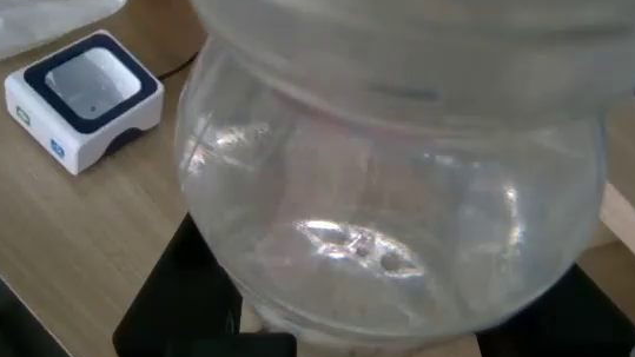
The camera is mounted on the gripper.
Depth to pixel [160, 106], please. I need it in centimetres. 39.5 cm.
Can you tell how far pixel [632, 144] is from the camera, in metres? 0.386 m.
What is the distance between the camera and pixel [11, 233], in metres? 0.339 m.
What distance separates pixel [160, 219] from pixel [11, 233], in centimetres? 12.7 cm.
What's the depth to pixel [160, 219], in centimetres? 40.4 cm.
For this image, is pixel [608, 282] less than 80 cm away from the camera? Yes.
